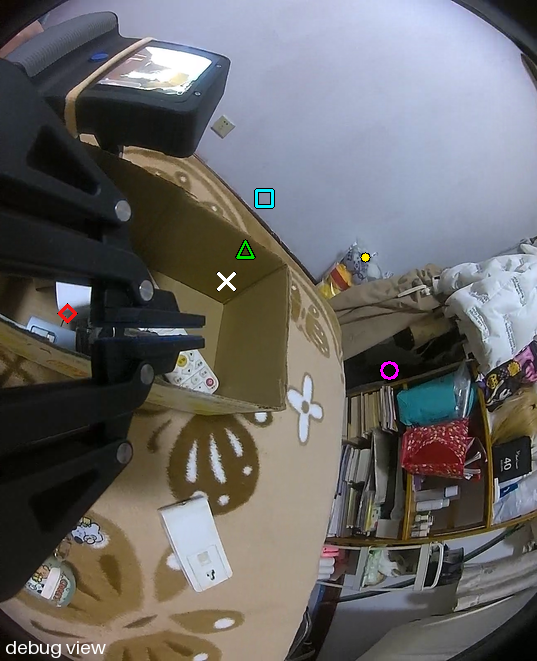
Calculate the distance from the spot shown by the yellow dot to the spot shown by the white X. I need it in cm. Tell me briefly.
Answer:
Roughly 103.3 centimetres.
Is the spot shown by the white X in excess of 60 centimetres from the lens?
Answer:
No
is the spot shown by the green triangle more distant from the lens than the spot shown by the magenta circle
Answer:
No
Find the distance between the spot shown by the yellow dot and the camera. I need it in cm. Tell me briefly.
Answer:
Depth: 111.0 centimetres.
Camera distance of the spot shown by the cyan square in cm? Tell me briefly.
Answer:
110.5 centimetres or so.
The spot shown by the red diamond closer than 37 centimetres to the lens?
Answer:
Yes
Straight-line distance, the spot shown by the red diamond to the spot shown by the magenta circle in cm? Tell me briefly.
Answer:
Straight line: 120.0 centimetres.
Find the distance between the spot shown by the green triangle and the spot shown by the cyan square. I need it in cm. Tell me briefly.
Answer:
103.6 centimetres
